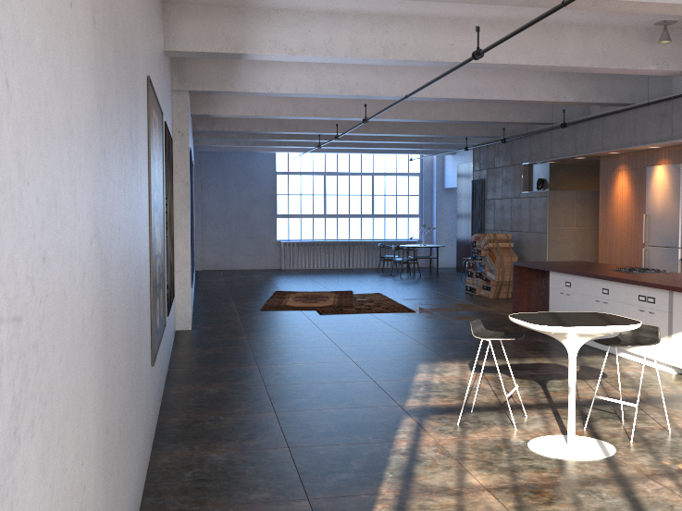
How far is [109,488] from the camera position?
325cm

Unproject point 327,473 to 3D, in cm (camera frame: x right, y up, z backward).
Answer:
(-9, -143, -537)

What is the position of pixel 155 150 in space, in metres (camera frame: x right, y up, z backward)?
(-1.54, 0.88, -6.91)

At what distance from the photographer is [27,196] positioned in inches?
69.6

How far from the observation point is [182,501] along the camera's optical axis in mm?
4882

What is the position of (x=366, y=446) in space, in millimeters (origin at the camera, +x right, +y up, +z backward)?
(191, -1400, -5976)

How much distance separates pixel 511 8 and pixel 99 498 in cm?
758

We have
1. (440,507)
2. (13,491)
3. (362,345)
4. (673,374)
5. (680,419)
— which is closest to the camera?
(13,491)

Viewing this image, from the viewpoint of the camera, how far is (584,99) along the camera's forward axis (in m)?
12.8

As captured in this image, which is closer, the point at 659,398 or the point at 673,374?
the point at 659,398

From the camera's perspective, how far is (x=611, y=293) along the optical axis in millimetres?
9758

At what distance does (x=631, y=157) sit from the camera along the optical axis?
524 inches

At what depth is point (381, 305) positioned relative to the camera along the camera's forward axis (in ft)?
49.3

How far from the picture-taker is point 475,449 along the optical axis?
5.87 meters

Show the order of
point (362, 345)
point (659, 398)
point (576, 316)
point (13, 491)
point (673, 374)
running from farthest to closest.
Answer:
point (362, 345) → point (673, 374) → point (659, 398) → point (576, 316) → point (13, 491)

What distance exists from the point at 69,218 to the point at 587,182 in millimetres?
14551

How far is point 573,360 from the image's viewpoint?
19.2 feet

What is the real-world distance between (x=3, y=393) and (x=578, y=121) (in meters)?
13.4

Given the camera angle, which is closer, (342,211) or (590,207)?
(590,207)

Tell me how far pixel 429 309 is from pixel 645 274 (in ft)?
17.3

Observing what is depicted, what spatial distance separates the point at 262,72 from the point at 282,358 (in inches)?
178

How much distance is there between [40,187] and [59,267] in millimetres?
314

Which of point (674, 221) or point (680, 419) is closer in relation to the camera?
point (680, 419)
